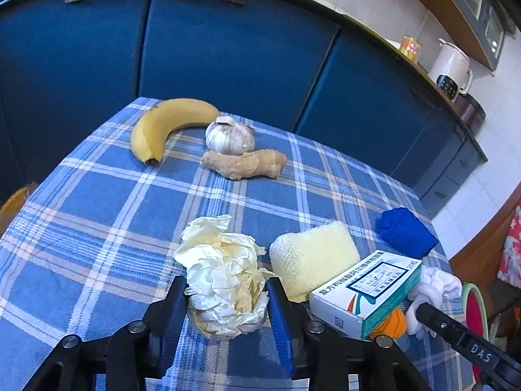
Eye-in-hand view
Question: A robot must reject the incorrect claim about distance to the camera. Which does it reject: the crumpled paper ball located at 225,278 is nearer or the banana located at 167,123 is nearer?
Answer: the banana is nearer

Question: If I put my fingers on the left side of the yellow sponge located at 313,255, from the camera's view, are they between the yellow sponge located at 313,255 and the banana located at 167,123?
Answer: yes

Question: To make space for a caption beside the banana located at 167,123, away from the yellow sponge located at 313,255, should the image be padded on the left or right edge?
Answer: left

